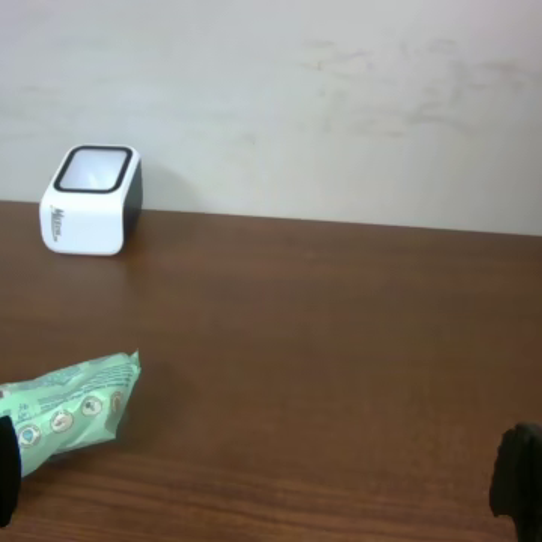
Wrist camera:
sideways offset of the packet from fingertips = left by 12 cm
